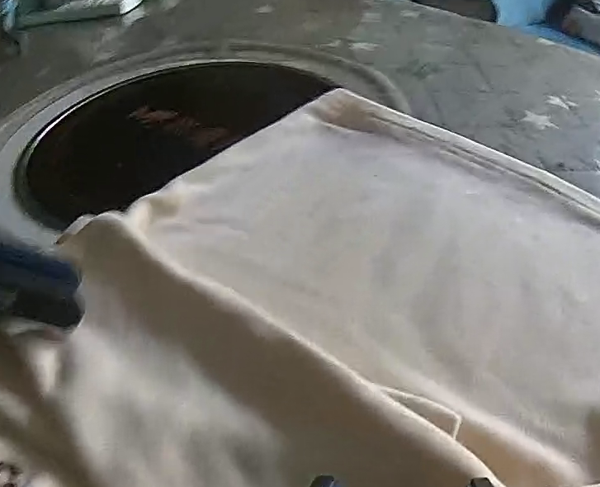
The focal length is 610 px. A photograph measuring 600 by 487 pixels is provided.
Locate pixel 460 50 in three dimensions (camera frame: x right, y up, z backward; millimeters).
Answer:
(133, 172, -503)

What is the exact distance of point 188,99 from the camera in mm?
445

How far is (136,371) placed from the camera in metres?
0.223

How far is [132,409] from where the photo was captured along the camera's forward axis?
0.205m

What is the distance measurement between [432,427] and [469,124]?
26.4cm

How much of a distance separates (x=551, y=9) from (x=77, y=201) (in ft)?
5.345

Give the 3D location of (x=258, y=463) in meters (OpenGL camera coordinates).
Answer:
(-0.014, -0.069, -0.185)

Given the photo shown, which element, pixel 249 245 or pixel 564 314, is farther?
pixel 249 245

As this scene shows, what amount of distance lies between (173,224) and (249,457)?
15.3cm

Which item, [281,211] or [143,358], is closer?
[143,358]

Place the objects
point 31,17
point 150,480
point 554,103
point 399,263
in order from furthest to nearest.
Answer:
1. point 31,17
2. point 554,103
3. point 399,263
4. point 150,480

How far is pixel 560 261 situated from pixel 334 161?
0.141m

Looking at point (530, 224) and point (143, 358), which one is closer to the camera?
point (143, 358)

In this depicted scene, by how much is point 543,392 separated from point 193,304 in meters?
0.138

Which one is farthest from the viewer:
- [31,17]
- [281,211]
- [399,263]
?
[31,17]

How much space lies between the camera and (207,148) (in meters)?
0.383

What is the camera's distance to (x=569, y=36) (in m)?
1.465

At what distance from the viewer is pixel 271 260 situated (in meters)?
0.280

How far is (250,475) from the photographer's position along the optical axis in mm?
182

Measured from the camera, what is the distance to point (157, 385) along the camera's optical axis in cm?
21.6

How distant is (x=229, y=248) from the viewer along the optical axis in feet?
0.950

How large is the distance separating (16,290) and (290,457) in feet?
0.397

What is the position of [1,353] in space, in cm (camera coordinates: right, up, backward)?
(-12.4, -3.9, -22.6)
